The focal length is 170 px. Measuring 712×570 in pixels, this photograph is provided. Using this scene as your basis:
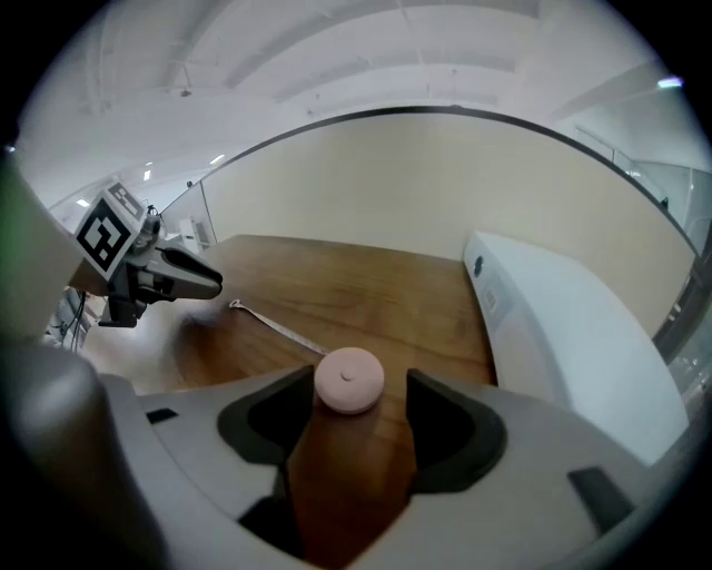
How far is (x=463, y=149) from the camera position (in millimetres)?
198

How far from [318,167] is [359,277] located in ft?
0.867

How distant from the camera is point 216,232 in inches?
24.80

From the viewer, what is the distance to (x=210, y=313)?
0.192 meters

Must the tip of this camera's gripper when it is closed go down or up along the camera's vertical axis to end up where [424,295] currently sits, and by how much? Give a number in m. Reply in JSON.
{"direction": "up", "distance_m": 0.040}

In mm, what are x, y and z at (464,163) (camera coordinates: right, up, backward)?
(171, 198, -208)

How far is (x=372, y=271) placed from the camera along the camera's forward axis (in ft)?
0.892

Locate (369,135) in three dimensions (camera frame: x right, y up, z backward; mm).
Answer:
(20, 272, -243)

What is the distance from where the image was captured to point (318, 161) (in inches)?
12.04

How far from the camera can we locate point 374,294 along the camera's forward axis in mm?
219

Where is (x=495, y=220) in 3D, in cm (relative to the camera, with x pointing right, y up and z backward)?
(23.4, 11.0, -22.9)

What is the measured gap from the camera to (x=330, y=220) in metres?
0.372

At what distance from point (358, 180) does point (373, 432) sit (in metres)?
0.368

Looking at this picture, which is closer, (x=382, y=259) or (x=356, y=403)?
(x=356, y=403)

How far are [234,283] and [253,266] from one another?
6.2 cm

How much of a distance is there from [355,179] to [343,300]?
0.802 ft

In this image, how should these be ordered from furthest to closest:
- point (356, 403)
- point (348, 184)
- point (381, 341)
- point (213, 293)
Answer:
point (348, 184)
point (213, 293)
point (381, 341)
point (356, 403)

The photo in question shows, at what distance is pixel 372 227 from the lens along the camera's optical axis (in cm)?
34.0

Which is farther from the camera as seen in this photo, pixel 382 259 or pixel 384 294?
pixel 382 259

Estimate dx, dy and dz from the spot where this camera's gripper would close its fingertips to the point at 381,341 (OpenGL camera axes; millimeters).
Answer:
(29, -1, -51)

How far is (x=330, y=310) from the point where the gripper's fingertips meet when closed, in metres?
0.096

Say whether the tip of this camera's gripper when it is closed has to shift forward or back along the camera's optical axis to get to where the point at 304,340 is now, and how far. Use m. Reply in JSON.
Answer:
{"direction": "forward", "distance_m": 0.053}

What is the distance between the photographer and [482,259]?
187 millimetres

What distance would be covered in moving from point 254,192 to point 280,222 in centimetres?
13.8

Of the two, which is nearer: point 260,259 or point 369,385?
point 369,385

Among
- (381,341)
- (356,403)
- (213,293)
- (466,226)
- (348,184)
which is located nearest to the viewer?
(356,403)

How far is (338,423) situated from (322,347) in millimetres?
70
